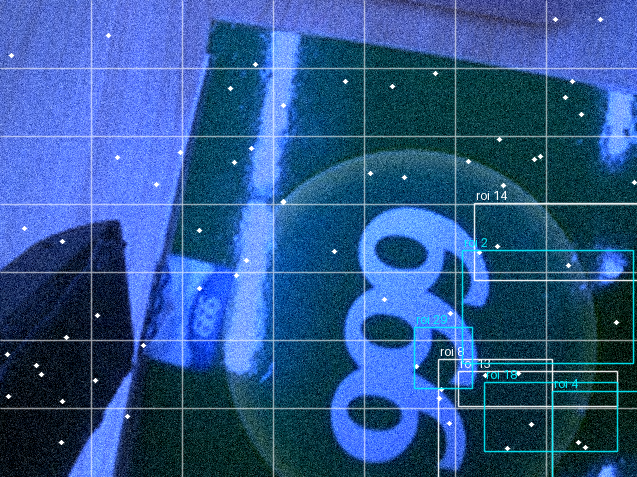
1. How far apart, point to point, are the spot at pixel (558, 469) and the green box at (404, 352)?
It comes to 2.7 cm.
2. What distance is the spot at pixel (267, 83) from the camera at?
Roughly 8.1 cm.
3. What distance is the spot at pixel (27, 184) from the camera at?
Roughly 17.3 cm from the viewpoint.
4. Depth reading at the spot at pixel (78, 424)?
The depth is 8.0 cm.
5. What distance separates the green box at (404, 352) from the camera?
Looks like 8.9 cm.
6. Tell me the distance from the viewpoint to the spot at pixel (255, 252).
9.1 cm from the camera.
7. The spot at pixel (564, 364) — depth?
Depth: 8.9 cm.
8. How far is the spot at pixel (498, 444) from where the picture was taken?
Depth: 8.8 cm.
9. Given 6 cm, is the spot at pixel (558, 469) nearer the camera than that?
Nope.
